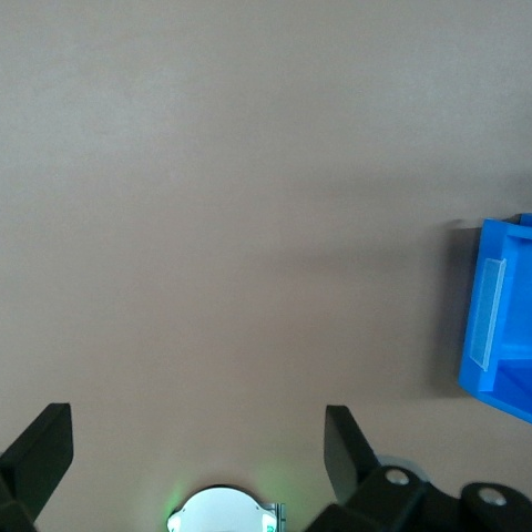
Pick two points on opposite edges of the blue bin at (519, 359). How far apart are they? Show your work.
Real span ≈ 24.6 cm
Edge pixels: (518, 224), (518, 416)
Span in the image = 416 − 224 = 192 px
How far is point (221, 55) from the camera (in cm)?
54.0
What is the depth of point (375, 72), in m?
0.537
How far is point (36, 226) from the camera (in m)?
0.614
